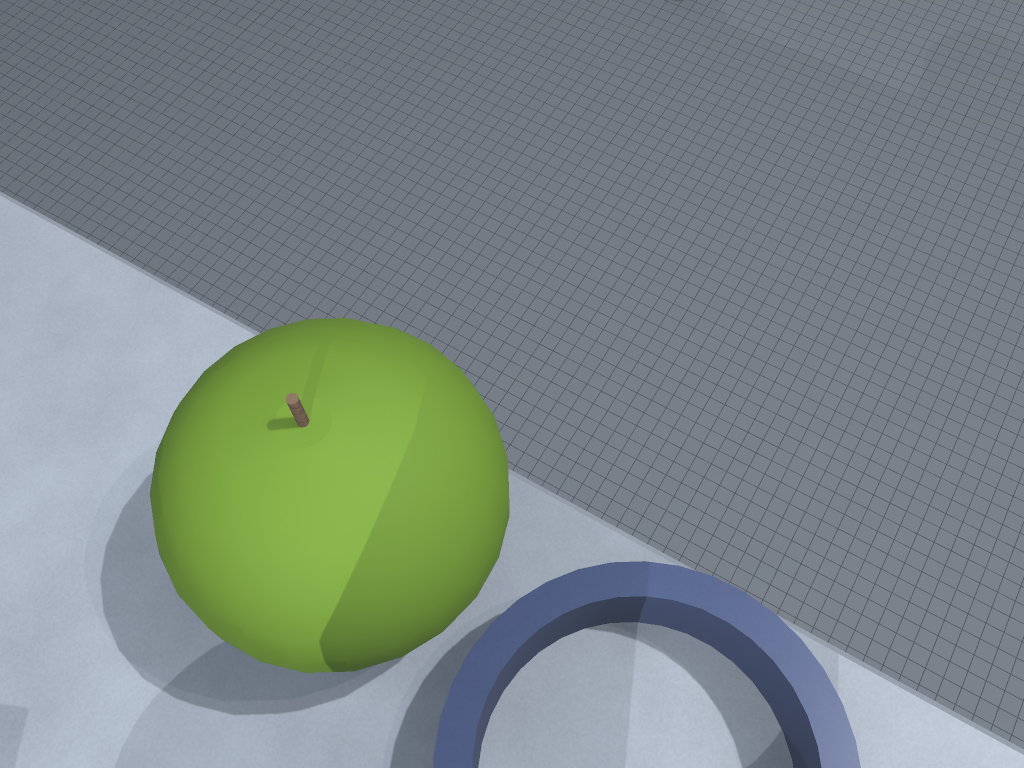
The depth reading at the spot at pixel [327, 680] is 24.7 cm.
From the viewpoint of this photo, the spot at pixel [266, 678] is 24.7 cm away.
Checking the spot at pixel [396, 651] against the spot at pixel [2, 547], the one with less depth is the spot at pixel [396, 651].
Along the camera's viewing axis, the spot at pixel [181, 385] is 28.7 cm out.
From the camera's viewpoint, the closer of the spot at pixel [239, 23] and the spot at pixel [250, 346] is the spot at pixel [250, 346].
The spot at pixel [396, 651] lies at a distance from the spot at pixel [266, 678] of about 5.4 cm.
